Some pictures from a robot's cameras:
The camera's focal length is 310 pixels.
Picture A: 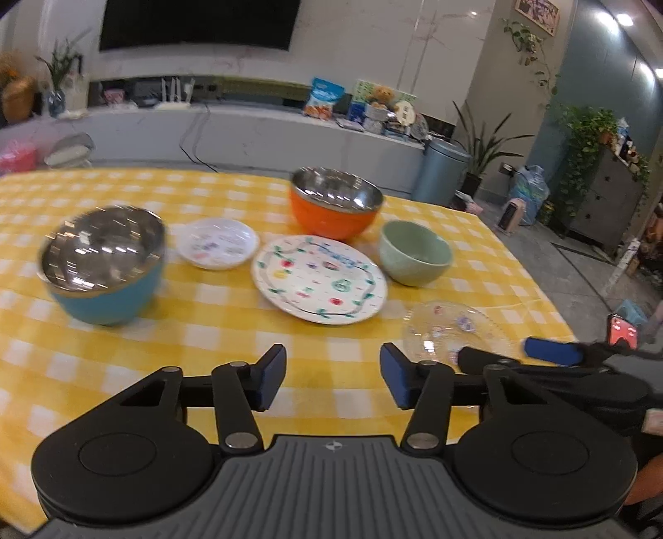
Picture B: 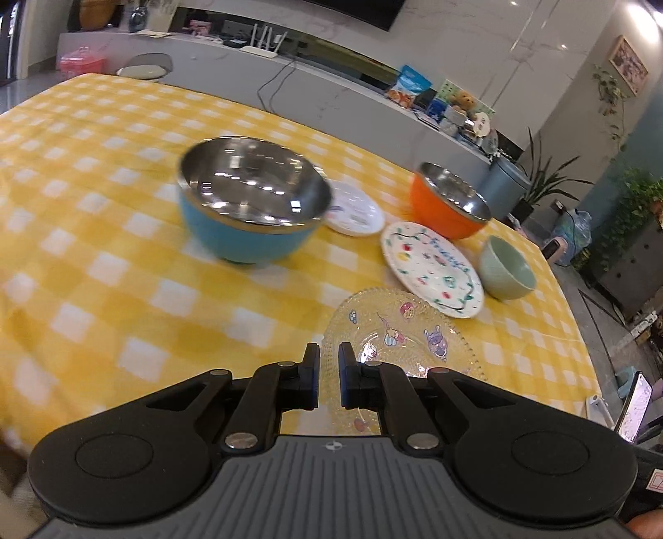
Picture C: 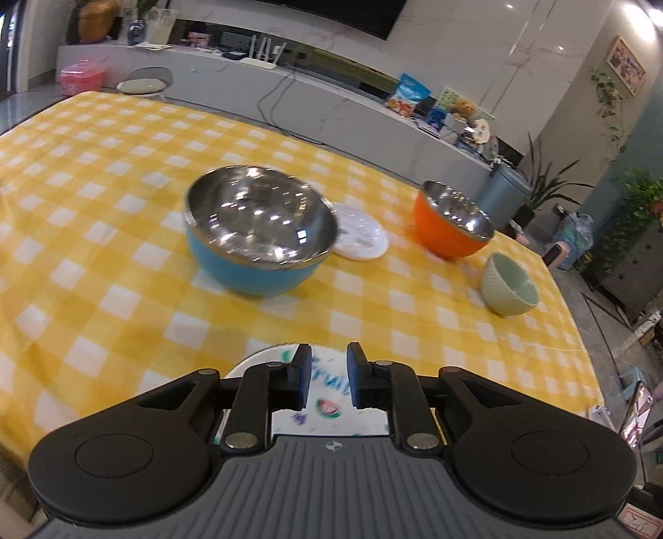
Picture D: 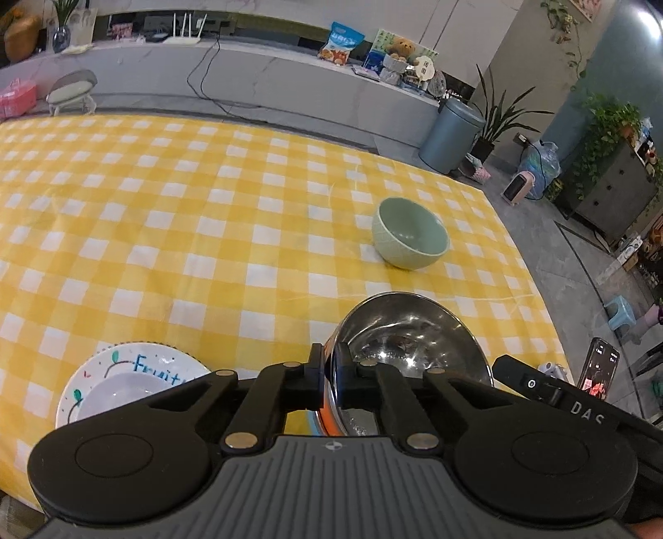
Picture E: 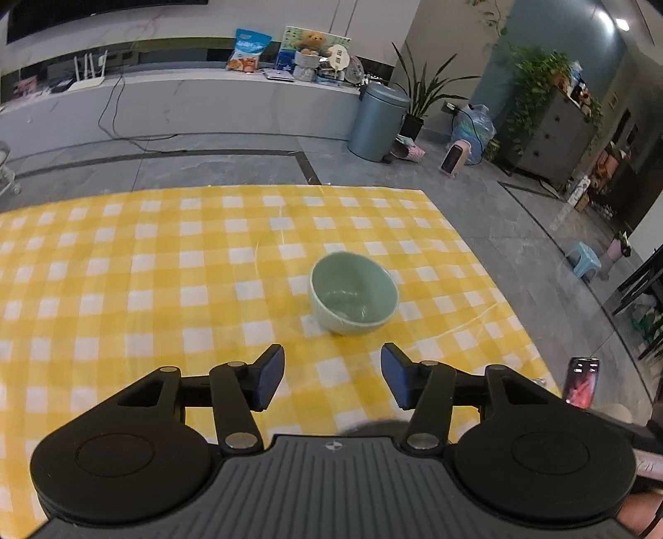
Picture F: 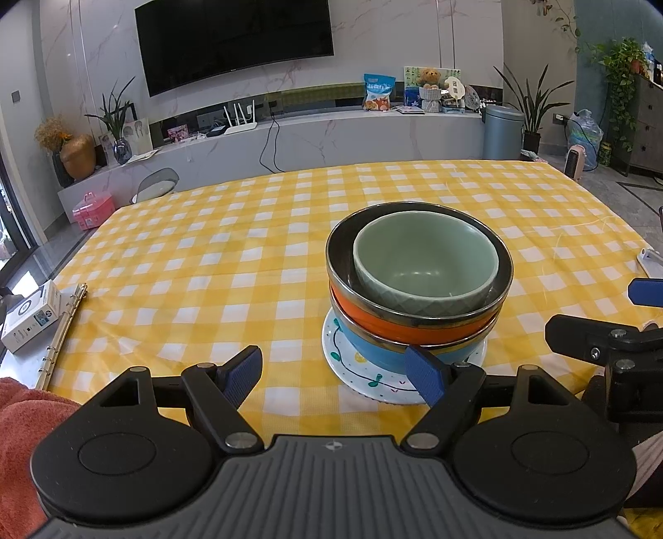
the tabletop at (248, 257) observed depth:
40.3 centimetres
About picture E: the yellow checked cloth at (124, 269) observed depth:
29.7 centimetres
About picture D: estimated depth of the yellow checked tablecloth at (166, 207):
30.7 centimetres
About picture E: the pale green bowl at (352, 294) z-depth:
35.0 centimetres
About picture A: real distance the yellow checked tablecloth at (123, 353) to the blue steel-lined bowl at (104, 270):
7.9 centimetres
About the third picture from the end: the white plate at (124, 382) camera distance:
17.5 centimetres
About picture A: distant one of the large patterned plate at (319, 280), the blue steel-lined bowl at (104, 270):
The large patterned plate
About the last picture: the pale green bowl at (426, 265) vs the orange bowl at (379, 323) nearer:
The orange bowl
